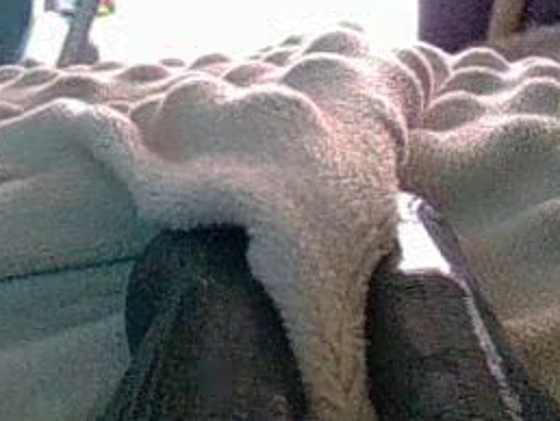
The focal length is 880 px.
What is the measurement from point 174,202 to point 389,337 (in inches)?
1.07

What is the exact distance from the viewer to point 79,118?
0.359ft

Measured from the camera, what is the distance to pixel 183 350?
0.209 feet

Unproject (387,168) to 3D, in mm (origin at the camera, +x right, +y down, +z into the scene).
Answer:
(10, -4, 82)

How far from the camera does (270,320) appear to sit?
0.07 metres

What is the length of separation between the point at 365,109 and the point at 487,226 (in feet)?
0.11

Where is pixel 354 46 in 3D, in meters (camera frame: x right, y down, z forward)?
(0.010, -0.022, 0.117)

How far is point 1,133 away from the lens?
0.396ft

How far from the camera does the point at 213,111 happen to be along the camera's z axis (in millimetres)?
94

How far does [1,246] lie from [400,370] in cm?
5.6

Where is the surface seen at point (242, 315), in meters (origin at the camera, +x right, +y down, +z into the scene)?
(-0.003, 0.008, 0.066)

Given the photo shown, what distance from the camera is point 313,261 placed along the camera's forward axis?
0.227ft

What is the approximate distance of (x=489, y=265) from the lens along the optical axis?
0.11m

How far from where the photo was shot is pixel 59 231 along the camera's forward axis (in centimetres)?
10.1

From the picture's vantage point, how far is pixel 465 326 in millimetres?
68
